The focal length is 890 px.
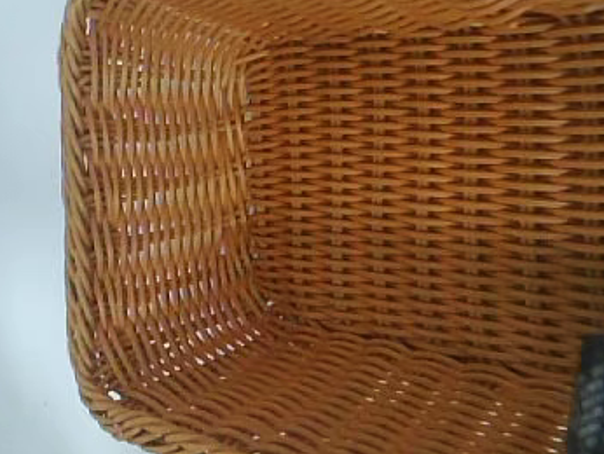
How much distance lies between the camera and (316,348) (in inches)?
14.90

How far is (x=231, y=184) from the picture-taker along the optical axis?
15.98 inches

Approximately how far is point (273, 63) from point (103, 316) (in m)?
0.128

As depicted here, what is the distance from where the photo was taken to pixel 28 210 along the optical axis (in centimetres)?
57.9

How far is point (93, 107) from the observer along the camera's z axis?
362 millimetres

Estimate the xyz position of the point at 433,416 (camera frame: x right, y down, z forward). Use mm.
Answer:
(44, 63, 316)

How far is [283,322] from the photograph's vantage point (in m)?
0.400

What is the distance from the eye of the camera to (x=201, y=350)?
15.27 inches

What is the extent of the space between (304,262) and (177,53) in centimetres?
10.4

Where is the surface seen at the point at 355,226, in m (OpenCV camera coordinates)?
(0.022, 0.000, 0.372)

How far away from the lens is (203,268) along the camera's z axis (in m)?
0.398

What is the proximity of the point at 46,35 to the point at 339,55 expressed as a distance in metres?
0.253

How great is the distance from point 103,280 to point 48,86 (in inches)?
8.78

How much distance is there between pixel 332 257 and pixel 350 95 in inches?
2.66

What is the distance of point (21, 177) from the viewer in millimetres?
584

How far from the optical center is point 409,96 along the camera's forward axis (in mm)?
349

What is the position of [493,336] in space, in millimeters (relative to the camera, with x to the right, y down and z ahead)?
(68, 38, 334)

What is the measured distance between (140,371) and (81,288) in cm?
4.1
